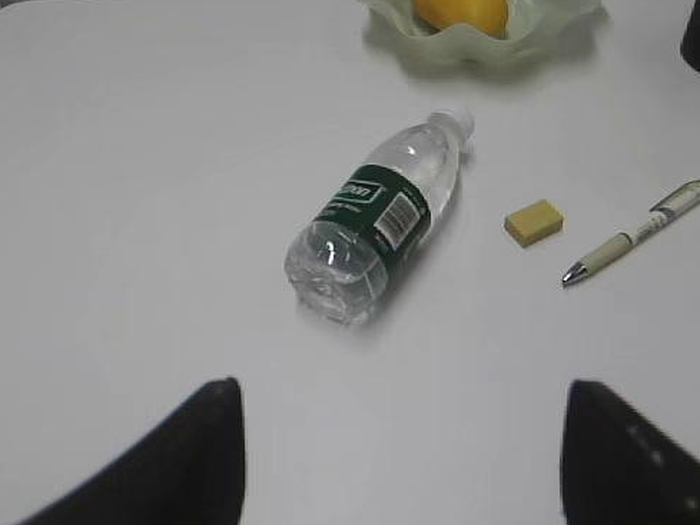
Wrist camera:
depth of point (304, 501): 35.6 cm.
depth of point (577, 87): 55.2 cm.
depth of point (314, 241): 39.9 cm.
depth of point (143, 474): 8.9 cm.
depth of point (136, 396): 40.1 cm.
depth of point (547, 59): 57.9 cm.
